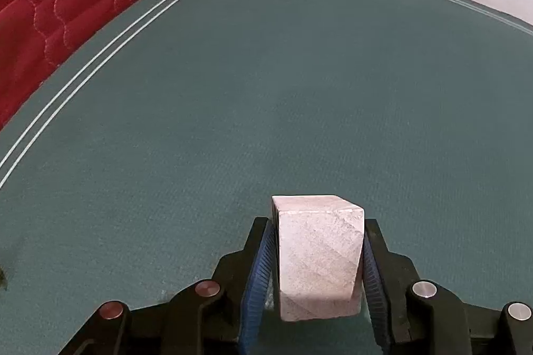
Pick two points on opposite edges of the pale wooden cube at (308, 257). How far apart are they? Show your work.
Physical size ≈ 2.8 cm
Edge pixels: (277, 258), (360, 257)
Size in pixels = √((360 - 277)² + (258 - 257)²) = 83 px
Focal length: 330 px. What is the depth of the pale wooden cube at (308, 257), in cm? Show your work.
Depth = focal length · physical size / size in pixels = 330 · 2.8 / 83 = 11.1 cm
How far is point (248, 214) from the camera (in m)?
0.164
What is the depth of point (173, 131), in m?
0.192
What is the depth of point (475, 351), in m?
0.061
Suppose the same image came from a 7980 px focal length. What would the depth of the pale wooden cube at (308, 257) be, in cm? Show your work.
Depth = focal length · physical size / size in pixels = 7980 · 2.8 / 83 = 269.2 cm
